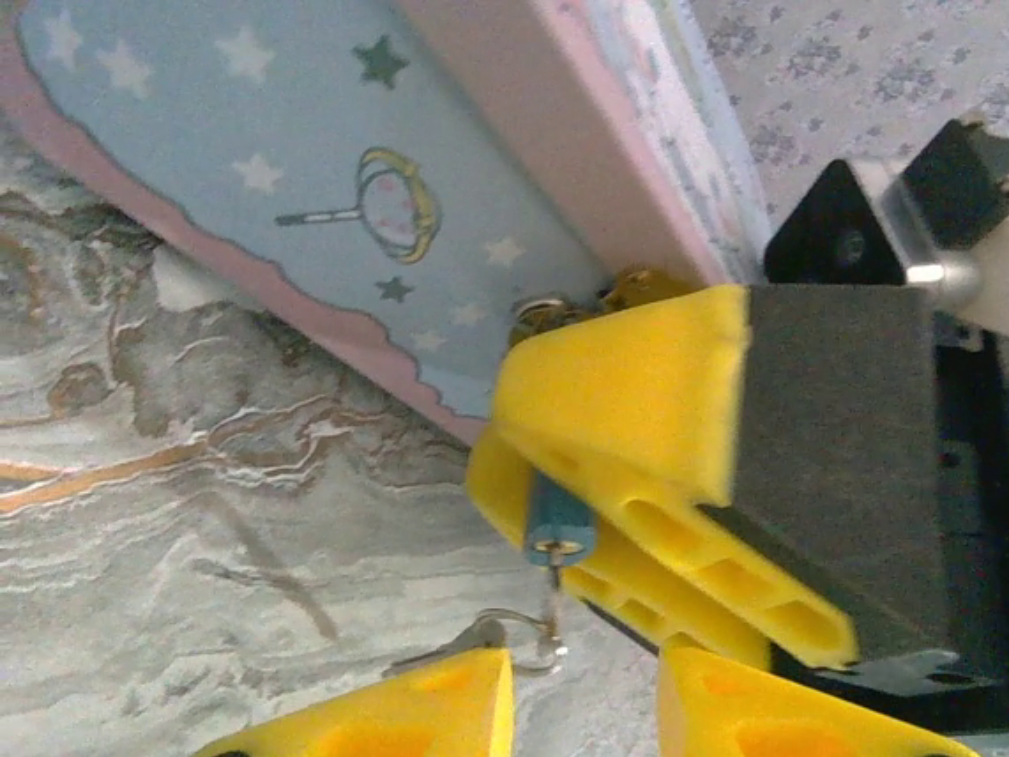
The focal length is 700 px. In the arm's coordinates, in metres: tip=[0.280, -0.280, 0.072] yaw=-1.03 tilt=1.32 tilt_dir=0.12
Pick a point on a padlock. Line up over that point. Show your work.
Padlock: at (562, 517)
Where the gripper would land: (303, 737)
Error right in the image ≈ 0.000 m
Error up in the image ≈ 0.027 m
Image right, in the arm's axes = (cos(yaw), sin(yaw)) = (cos(-1.03), sin(-1.03)) = (0.515, -0.857)
Image up, in the arm's axes = (-sin(yaw), cos(yaw)) = (0.857, 0.515)
Move = error right × image right + error up × image up = 0.000 × (0.515, -0.857) + 0.027 × (0.857, 0.515) = (0.023, 0.014) m
Target = tip + move = (0.280, -0.280) + (0.023, 0.014) = (0.303, -0.266) m
Length of the move = √(0.023² + 0.014²) = 0.027 m
Lined up to begin with (within 0.02 m)? 0.027 ≥ 0.02, so no
